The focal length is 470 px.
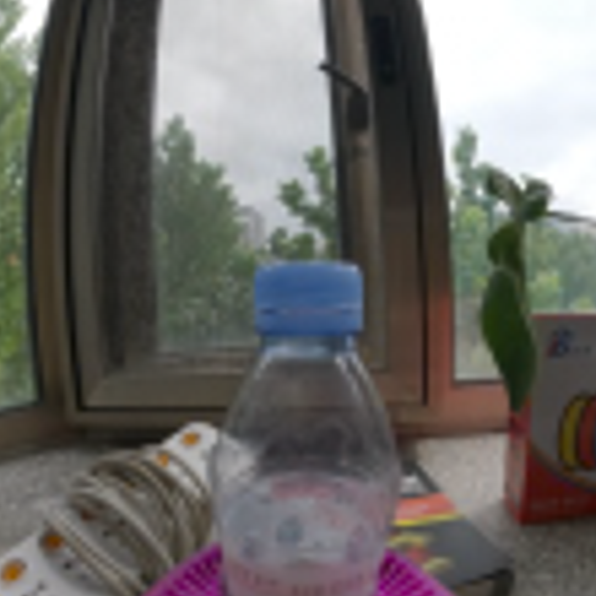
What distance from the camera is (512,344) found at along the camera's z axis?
14.43 inches

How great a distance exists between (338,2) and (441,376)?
2.220 feet

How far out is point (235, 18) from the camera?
2.481 feet

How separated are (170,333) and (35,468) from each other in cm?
31.8

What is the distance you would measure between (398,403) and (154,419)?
367 millimetres

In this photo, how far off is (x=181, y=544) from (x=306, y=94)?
69.3 centimetres

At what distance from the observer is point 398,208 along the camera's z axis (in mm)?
629

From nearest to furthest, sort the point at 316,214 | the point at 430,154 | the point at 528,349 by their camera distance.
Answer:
the point at 528,349, the point at 430,154, the point at 316,214

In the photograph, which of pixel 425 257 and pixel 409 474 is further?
pixel 425 257

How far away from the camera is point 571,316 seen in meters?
0.389

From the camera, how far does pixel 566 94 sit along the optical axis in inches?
28.17

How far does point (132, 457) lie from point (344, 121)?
632 mm

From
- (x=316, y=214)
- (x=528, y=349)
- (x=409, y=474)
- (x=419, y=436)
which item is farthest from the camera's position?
(x=316, y=214)

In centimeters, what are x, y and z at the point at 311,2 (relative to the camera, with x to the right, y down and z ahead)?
(2.4, -54.5, 74.2)

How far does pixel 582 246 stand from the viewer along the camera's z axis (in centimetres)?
72.0

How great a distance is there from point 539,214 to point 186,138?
0.606 metres

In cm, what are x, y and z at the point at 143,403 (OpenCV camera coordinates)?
(-24.2, 16.0, 70.1)

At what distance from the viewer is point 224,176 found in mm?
766

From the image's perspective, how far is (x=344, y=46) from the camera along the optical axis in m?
0.758

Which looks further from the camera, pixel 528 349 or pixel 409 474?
pixel 409 474

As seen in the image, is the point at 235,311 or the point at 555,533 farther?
the point at 235,311

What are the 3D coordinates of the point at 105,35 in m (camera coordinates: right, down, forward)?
(-0.346, -0.496, 0.717)

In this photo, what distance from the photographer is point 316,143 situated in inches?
29.58
